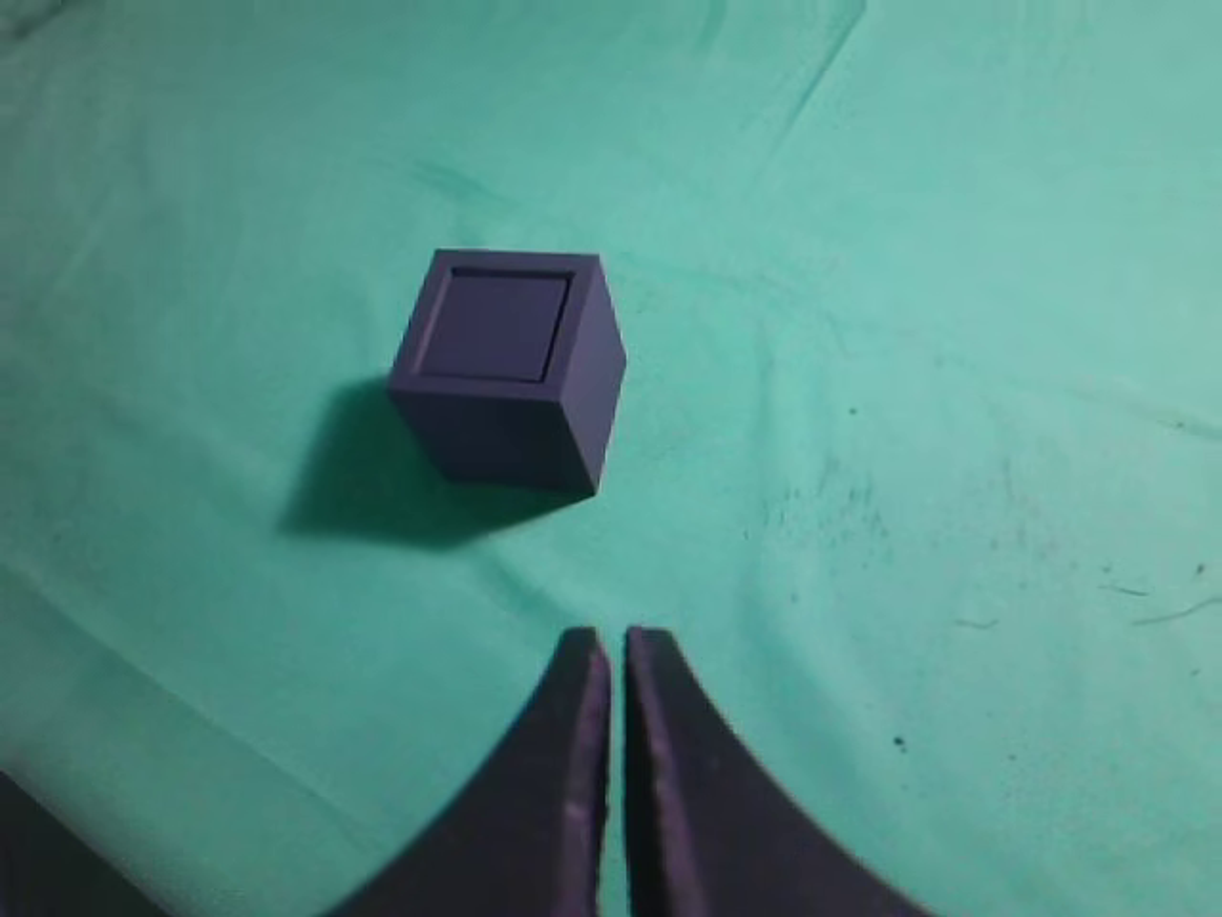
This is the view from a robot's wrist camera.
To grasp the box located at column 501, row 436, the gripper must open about 113 mm.
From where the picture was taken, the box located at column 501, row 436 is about 424 mm away.
